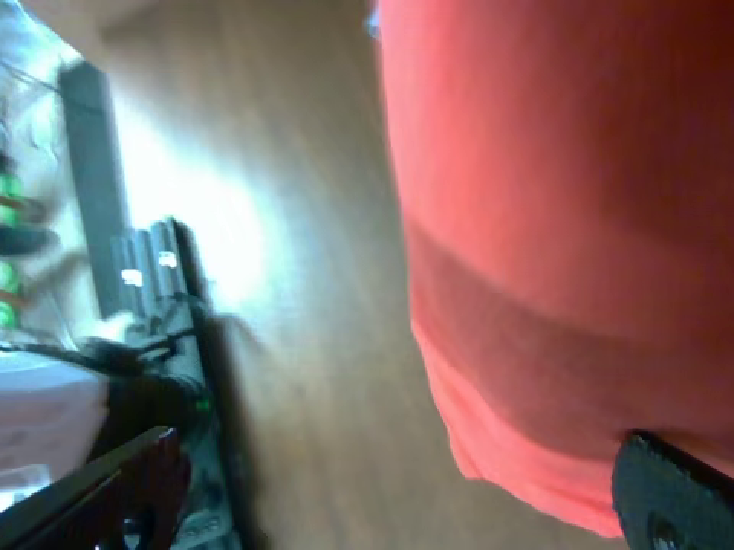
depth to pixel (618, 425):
3.6 in.
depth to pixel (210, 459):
15.7 in.
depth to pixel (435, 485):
14.2 in.
